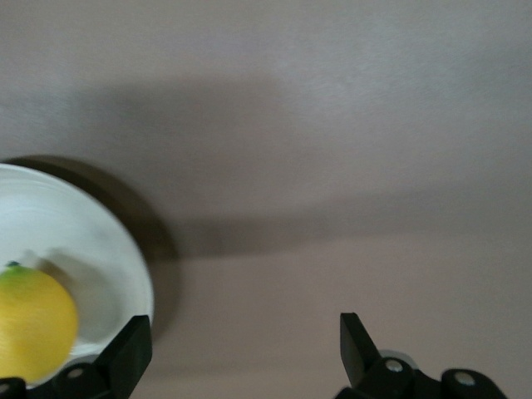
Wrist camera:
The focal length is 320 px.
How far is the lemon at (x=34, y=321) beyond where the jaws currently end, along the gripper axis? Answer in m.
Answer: 0.049 m.
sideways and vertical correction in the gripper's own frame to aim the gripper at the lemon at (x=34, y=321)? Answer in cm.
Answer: 14.6 cm to the left, 2.7 cm down.
